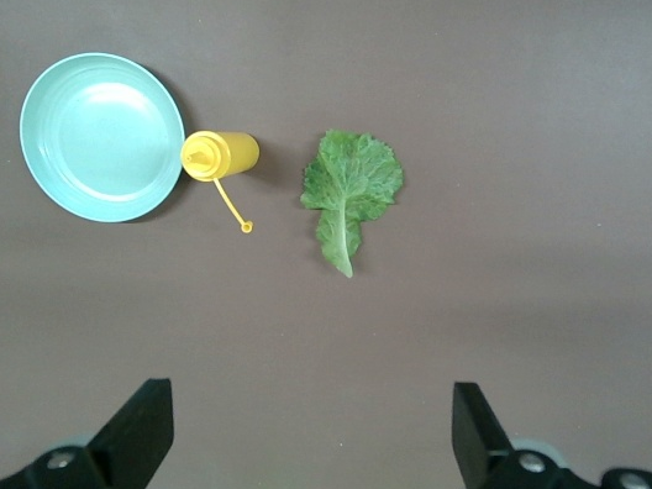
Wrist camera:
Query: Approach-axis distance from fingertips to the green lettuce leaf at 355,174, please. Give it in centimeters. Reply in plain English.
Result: That'd be 42.0 centimetres.
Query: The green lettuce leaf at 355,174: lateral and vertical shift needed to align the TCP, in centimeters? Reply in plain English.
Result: 2.2 centimetres right and 6.5 centimetres up, roughly.
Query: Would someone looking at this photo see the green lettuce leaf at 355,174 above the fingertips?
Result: Yes.
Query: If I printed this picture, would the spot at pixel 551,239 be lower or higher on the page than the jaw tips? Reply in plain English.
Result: In the picture, the spot at pixel 551,239 appears higher than the jaw tips.
